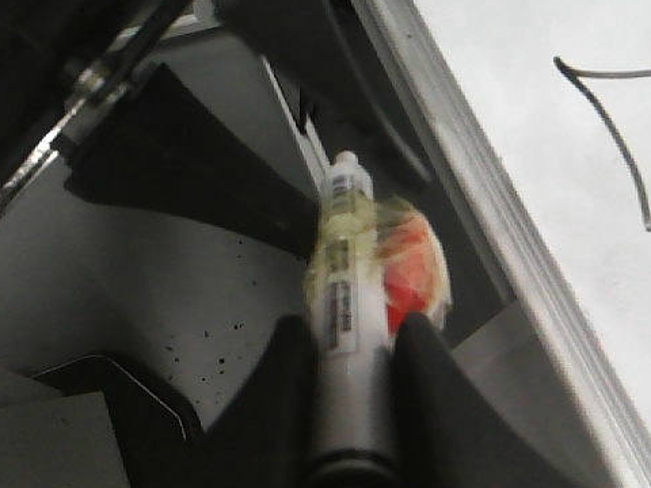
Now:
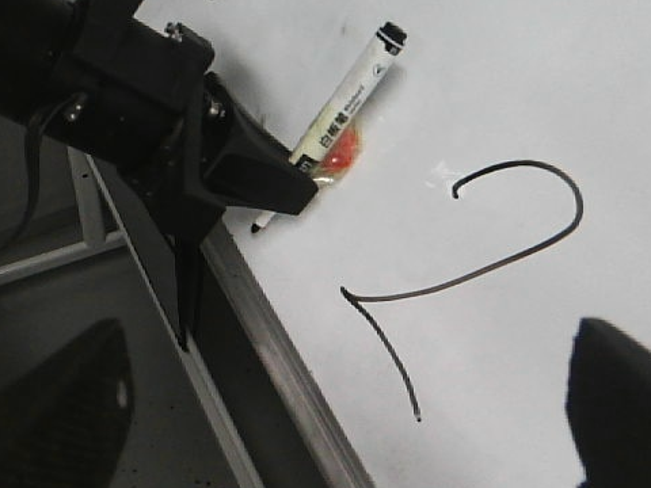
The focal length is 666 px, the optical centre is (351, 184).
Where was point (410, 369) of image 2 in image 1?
[644, 166]
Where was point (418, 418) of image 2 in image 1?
[648, 227]
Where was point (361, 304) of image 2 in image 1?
[582, 80]
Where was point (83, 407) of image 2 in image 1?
on the gripper
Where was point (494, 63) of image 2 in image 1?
out of view
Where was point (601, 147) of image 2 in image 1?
out of view
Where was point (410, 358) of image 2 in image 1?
[646, 154]
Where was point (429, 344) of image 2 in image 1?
out of view
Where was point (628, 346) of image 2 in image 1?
on the gripper
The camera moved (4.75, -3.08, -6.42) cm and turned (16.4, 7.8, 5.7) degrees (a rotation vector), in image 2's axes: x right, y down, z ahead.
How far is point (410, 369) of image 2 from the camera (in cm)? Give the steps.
Same point in image 1: (644, 166)
Lens distortion: small
Corrected for the turn = (644, 166) rotated by (-16.4, -7.8, -5.7) degrees = (554, 332)
Shift in x = 554 - 410 = 144 px
Pixels from centre = 554 - 351 = 203 px
Depth = (focal length · move right - pixels from centre · move ahead) / shift = (666 · 4.75 - 203 · (-6.42)) / 144 = (3163.5 - (-1303.26)) / 144 = 4466.76 / 144 = 31.0 cm
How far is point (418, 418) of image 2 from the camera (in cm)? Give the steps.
Same point in image 1: (648, 227)
Lens distortion: small
Corrected for the turn = (648, 227) rotated by (-16.4, -7.8, -5.7) degrees = (570, 394)
Shift in x = 570 - 418 = 152 px
Pixels from centre = 570 - 351 = 219 px
Depth = (focal length · move right - pixels from centre · move ahead) / shift = (666 · 4.75 - 219 · (-6.42)) / 152 = (3163.5 - (-1405.98)) / 152 = 4569.48 / 152 = 30.1 cm
